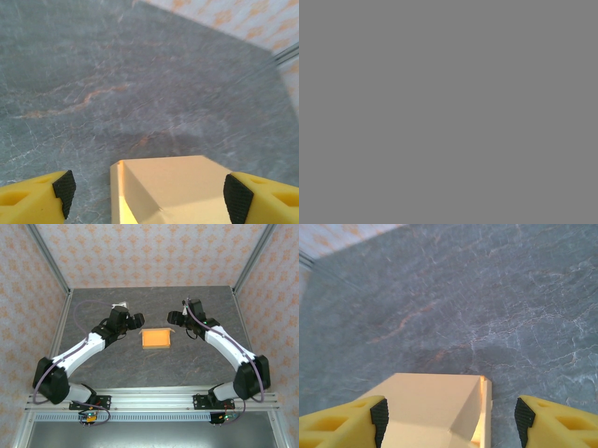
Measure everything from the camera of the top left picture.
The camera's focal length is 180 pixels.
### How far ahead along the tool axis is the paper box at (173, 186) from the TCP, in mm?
Roughly 70 mm.

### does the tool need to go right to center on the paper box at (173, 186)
Yes.

